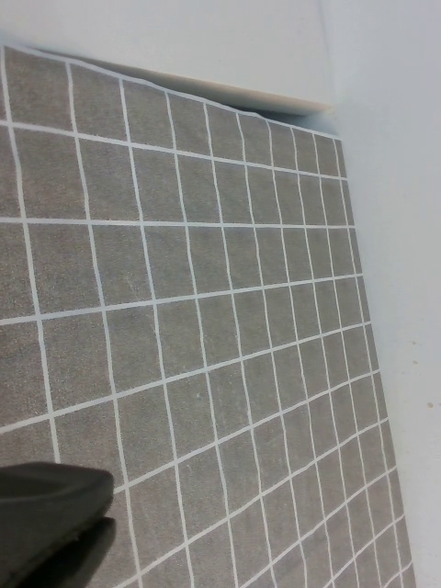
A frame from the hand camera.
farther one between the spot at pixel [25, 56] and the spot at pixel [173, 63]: The spot at pixel [173, 63].
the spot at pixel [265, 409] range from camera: 421 mm.
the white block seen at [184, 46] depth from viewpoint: 393 mm.
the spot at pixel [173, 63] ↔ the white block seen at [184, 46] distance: 21 mm.
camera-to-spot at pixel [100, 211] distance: 319 mm.
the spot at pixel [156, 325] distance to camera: 343 mm.
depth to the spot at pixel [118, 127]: 338 mm.
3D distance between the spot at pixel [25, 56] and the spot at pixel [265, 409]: 284 mm.
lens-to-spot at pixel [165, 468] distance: 336 mm.
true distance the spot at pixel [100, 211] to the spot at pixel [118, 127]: 57 mm.
